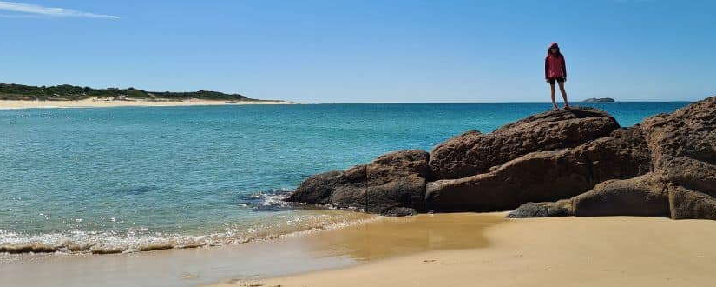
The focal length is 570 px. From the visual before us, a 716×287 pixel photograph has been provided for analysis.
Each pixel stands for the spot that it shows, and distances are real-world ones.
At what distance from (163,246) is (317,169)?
33.7ft

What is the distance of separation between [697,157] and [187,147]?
2159cm

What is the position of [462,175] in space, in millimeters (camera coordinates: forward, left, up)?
(11693, -2161, -656)

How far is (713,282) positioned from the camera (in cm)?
569

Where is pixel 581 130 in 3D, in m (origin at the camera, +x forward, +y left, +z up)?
(11.04, -4.42, 0.25)

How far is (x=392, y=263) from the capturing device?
7.46 meters

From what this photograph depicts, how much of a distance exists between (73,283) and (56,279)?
1.11 feet

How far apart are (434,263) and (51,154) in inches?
774

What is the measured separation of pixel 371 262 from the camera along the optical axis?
7.70 m

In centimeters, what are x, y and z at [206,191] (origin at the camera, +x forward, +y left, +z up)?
(1428, 378, -120)

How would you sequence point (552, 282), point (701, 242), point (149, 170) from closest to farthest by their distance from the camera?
point (552, 282) < point (701, 242) < point (149, 170)

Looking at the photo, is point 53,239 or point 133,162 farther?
point 133,162

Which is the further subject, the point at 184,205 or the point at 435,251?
the point at 184,205

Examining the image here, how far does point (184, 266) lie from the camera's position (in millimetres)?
7821

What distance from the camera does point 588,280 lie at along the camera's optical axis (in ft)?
19.2

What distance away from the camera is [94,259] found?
838 centimetres

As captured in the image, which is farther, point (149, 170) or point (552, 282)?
point (149, 170)

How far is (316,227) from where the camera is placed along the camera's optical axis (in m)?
10.5

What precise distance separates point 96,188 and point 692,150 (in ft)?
43.9

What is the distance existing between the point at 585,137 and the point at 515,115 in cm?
6974

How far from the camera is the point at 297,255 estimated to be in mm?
8313

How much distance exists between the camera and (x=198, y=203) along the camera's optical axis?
42.2 feet

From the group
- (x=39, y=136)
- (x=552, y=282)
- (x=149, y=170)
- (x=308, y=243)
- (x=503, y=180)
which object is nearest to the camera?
(x=552, y=282)
